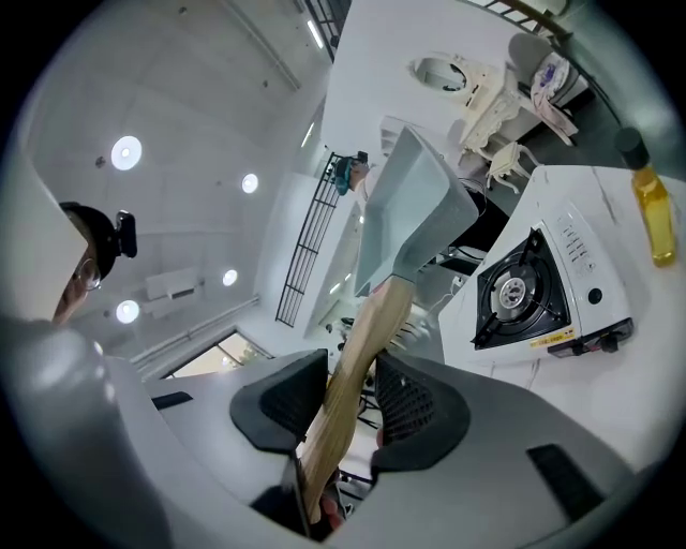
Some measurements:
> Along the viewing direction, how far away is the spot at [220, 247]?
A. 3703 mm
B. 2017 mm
A
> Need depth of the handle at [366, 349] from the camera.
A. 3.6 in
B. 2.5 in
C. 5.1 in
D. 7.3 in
A
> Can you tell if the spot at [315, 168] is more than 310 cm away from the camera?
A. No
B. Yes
B
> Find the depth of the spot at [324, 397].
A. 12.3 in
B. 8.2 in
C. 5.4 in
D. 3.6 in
D
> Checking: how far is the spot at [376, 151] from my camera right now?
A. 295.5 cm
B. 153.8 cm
A
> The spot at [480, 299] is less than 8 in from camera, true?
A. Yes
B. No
B
